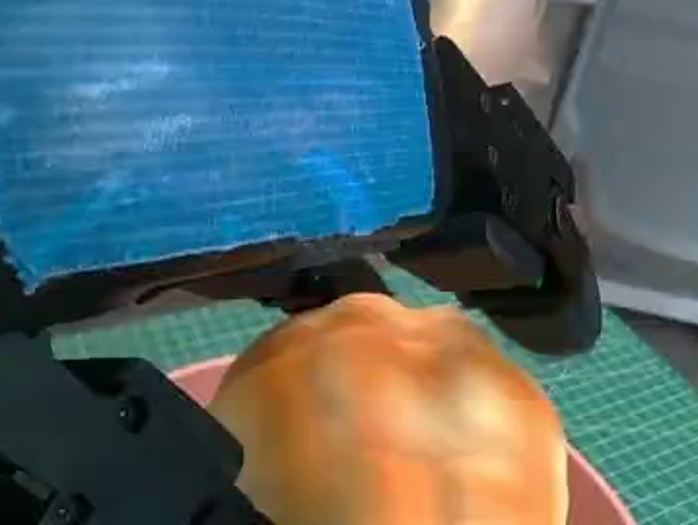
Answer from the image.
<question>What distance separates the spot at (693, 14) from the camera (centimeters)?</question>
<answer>That's 84.1 centimeters.</answer>
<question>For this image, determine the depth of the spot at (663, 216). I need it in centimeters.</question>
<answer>Estimated at 97.9 centimeters.</answer>
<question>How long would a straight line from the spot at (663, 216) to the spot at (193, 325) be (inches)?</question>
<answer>Roughly 29.4 inches.</answer>
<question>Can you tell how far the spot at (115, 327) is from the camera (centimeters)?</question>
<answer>The spot at (115, 327) sits about 43.2 centimeters away.</answer>
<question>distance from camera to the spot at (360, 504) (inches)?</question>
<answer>About 4.7 inches from the camera.</answer>
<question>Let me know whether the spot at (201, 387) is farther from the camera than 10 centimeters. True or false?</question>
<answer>true</answer>
